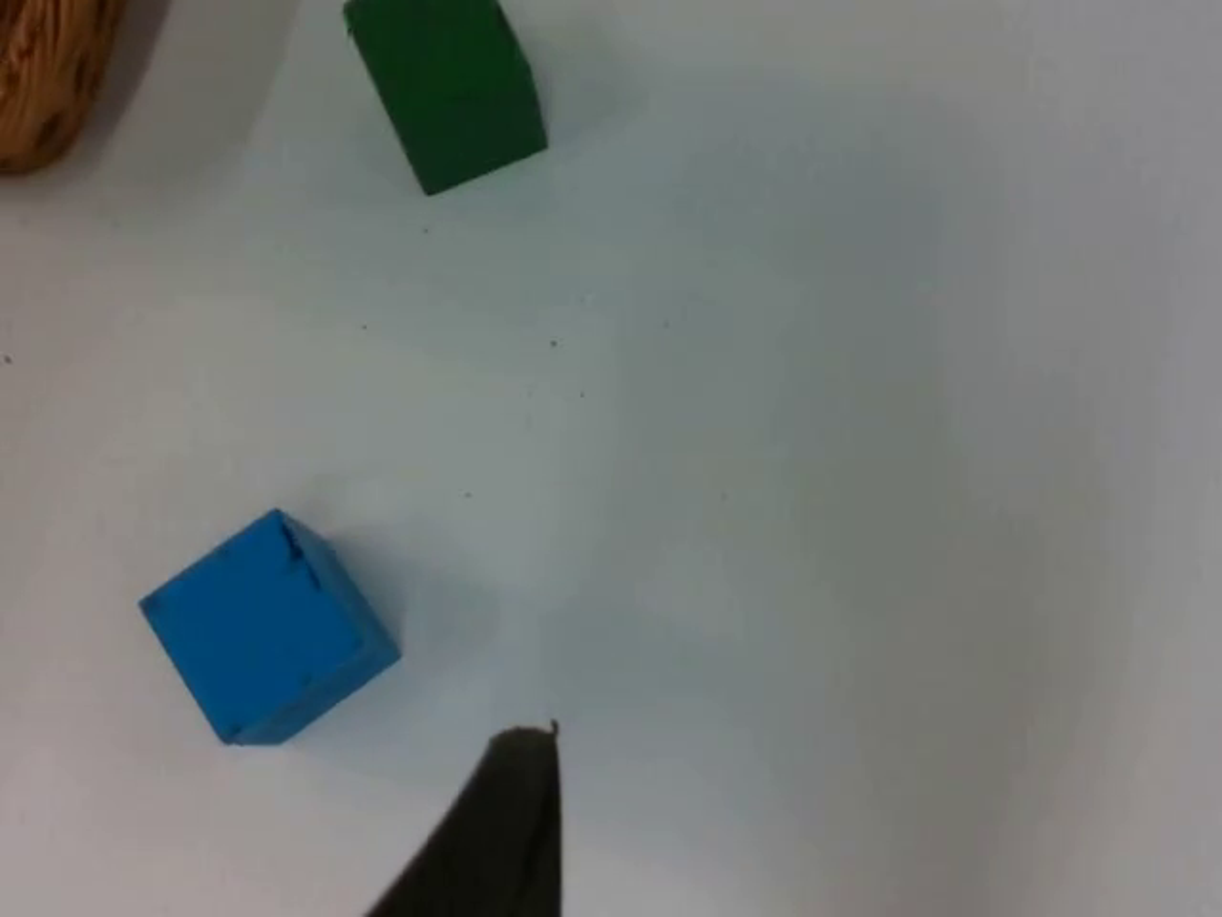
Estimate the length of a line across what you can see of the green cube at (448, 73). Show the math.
Actual size: about 4.8 cm
Edge pixels: (383, 104), (518, 41)
Apparent size = sqrt((518 - 383)^2 + (104 - 41)^2) = 149 px
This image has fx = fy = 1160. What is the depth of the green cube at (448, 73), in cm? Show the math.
Depth = focal length * actual size / apparent size = 1160 * 4.8 / 149 = 37.4 cm
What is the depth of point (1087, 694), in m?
0.370
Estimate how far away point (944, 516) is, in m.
0.387
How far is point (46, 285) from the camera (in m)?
0.425
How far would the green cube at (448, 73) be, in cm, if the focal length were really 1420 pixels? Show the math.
Depth = focal length * actual size / apparent size = 1420 * 4.8 / 149 = 45.7 cm
